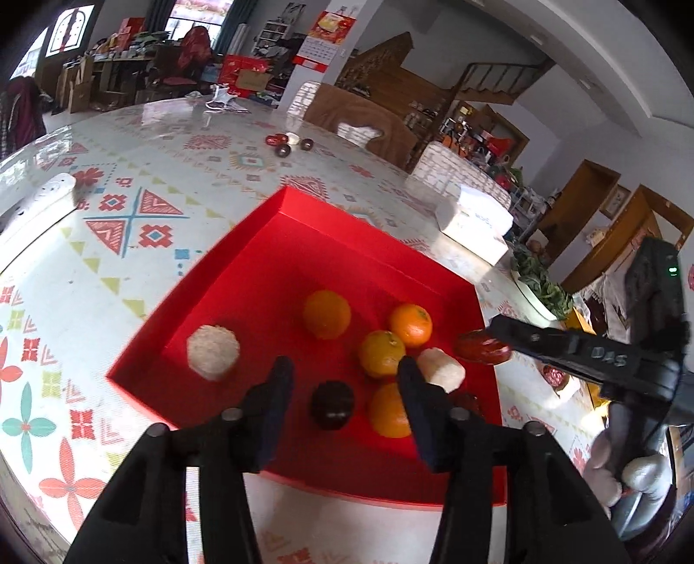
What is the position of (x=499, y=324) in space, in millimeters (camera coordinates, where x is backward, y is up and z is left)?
(-166, -22, -108)

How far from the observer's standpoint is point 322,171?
403 mm

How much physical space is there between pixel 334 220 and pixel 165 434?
23.6 centimetres

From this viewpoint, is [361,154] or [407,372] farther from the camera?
[361,154]

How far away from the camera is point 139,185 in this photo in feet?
0.664

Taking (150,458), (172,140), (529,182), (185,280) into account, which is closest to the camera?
(150,458)

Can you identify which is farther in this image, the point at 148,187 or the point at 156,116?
the point at 156,116

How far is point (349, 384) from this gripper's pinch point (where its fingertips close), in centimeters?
4.6

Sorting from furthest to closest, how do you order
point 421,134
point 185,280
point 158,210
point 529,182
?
point 529,182, point 421,134, point 158,210, point 185,280

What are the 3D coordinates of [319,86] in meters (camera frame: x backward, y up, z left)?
(-0.735, 0.725, 0.094)

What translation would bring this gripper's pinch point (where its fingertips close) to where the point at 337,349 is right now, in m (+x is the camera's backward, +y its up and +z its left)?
(-0.053, -0.005, 0.006)

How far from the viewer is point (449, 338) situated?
24.9 cm

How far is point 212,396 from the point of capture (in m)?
0.123

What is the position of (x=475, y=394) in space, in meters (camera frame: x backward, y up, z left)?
(-0.195, -0.086, -0.110)

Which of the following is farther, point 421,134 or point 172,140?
point 421,134

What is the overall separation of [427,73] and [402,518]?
5.356 metres

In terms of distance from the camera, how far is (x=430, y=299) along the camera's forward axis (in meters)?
0.279

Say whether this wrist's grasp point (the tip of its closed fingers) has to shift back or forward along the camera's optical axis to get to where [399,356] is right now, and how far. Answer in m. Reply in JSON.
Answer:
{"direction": "forward", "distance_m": 0.038}

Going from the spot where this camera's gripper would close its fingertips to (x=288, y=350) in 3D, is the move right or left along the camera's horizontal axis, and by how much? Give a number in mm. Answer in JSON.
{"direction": "left", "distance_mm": 37}

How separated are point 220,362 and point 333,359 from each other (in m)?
0.078

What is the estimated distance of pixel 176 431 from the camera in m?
0.068

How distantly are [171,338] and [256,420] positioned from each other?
9.3 centimetres

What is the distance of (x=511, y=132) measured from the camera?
3.355 meters

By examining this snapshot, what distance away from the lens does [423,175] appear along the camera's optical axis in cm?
85.2

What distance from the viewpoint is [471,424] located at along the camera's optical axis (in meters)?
0.068

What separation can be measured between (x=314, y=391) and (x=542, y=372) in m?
0.347
